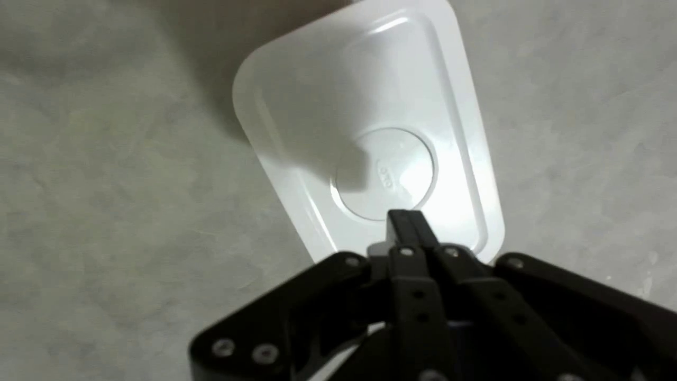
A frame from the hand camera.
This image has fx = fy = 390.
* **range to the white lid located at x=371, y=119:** 0.185 m.
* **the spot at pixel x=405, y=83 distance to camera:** 0.178 m.
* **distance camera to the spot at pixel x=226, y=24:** 0.307 m.
